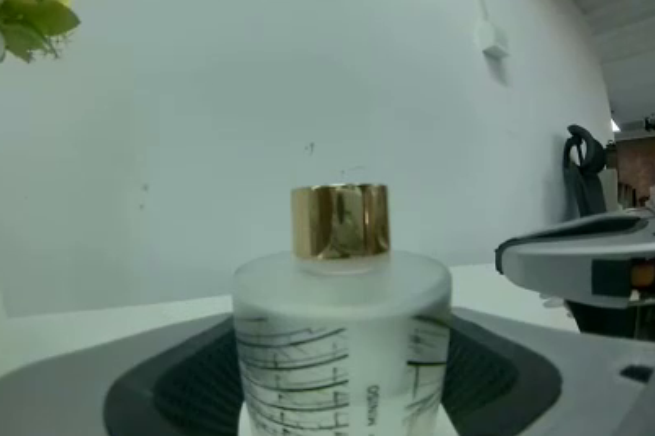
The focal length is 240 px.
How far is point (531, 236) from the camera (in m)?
0.124
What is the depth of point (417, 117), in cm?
47.7
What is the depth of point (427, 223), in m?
0.483
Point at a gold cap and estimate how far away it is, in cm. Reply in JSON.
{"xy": [336, 220], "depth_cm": 5.9}
